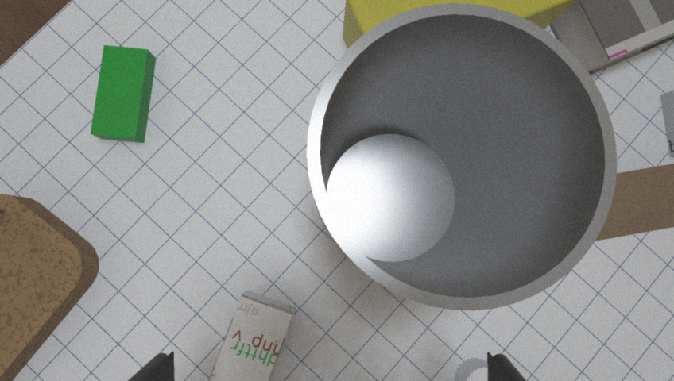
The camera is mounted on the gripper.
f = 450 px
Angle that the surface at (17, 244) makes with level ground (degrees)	0
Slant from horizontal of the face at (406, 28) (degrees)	89
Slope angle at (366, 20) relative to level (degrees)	0
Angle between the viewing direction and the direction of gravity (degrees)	7
